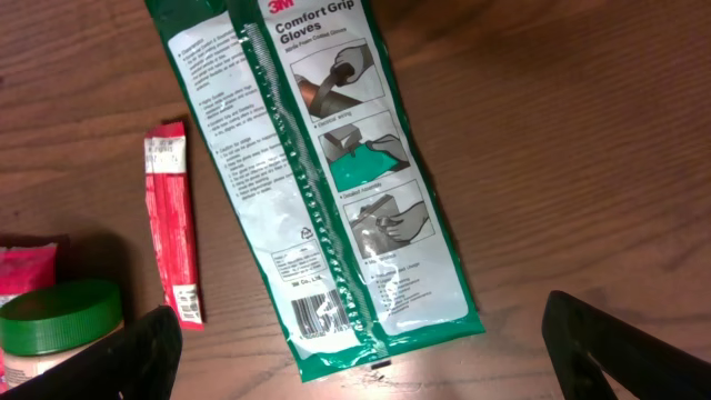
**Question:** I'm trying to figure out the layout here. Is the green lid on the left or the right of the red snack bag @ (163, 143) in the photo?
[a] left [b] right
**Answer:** [a]

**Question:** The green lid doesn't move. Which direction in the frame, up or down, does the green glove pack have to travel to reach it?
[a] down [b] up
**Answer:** [a]

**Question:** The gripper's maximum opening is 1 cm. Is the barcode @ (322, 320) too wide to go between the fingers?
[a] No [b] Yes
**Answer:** [b]

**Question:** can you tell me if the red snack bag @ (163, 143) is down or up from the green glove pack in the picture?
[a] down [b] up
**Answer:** [a]

